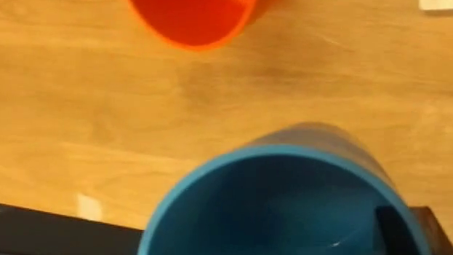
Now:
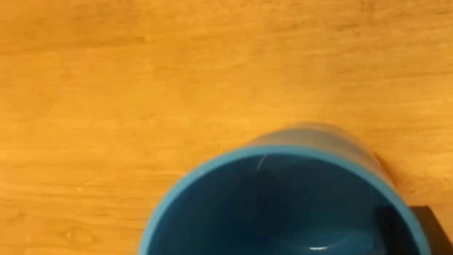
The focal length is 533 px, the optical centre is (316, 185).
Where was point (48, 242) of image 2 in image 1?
out of view
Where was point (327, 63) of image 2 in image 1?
out of view
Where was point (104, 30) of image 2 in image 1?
out of view
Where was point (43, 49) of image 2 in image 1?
out of view
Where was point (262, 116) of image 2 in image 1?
out of view
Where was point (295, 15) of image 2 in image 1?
out of view
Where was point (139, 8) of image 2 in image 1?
out of view
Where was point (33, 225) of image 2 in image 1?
out of view
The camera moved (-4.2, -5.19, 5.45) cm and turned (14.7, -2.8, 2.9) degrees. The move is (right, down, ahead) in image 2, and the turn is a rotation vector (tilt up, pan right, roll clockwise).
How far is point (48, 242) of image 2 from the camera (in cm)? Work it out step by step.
In image 1: out of view, so can't triangulate
Depth by eye ≈ 39.8 cm
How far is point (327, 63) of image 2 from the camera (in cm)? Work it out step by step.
In image 1: out of view, so can't triangulate
Depth by eye ≈ 29.6 cm
